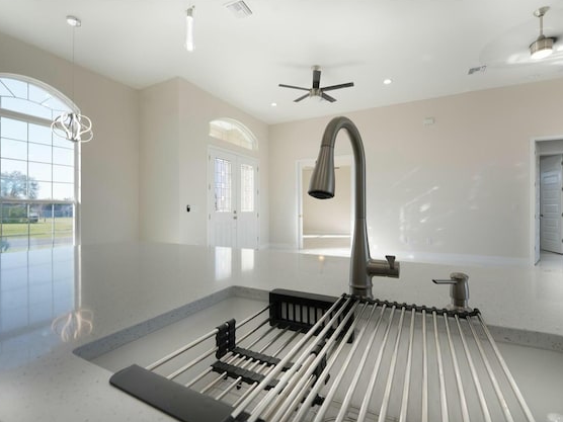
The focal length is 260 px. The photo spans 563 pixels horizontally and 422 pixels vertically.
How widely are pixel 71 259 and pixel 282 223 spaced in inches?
221

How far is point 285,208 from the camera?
6.72 m

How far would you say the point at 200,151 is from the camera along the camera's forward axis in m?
4.85

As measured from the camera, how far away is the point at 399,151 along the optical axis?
217 inches

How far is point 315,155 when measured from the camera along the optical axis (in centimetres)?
620

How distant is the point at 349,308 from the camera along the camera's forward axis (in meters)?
0.61

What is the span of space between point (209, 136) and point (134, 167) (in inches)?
56.1

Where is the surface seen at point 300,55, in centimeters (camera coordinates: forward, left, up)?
(370, -28, 221)

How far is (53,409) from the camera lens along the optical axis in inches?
12.5

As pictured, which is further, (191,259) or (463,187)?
(463,187)

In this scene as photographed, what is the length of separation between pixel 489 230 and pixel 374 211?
210cm

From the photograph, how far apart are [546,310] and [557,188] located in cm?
740

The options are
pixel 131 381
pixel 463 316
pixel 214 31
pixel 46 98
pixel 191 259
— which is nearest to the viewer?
pixel 131 381

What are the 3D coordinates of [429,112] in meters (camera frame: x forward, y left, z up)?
(5.21, -3.04, 2.01)

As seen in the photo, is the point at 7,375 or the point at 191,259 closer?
the point at 7,375

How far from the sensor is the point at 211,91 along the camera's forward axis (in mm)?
4973

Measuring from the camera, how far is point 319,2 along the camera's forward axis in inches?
108

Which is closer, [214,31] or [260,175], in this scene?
[214,31]

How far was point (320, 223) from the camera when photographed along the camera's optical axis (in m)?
10.6

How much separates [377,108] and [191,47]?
179 inches

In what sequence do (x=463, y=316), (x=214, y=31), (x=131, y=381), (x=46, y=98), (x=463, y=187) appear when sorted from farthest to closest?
(x=463, y=187), (x=46, y=98), (x=214, y=31), (x=463, y=316), (x=131, y=381)

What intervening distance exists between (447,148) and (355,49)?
2.92 m

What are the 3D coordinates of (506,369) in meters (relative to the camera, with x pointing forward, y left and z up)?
(0.37, -0.33, -0.23)
